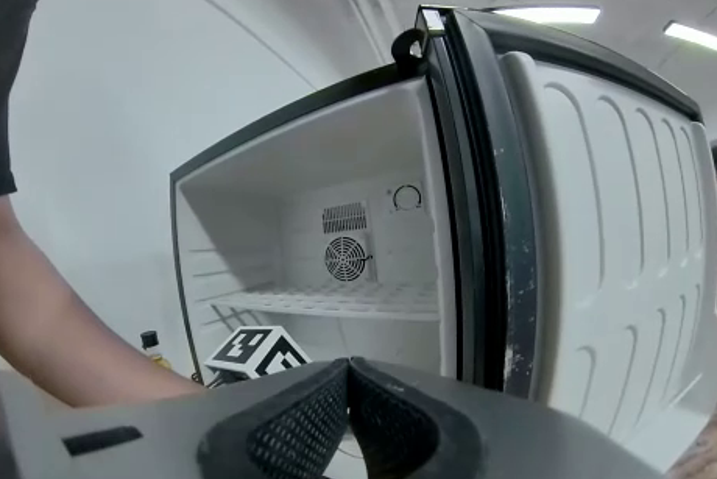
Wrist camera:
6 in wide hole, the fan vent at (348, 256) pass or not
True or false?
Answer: True
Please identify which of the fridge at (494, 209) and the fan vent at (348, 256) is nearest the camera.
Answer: The fridge
